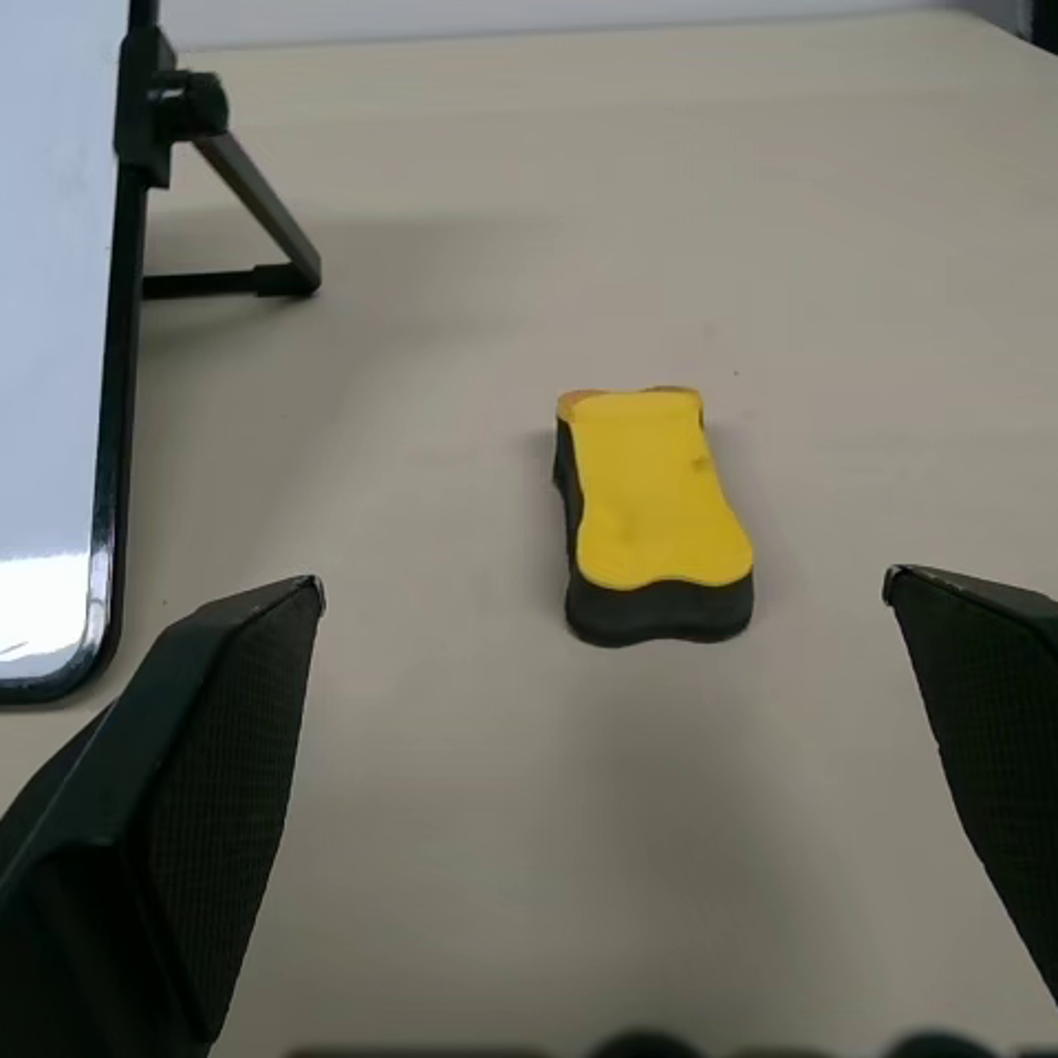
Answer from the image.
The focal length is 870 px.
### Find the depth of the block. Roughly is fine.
Around 18 cm.

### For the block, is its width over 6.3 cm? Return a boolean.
False

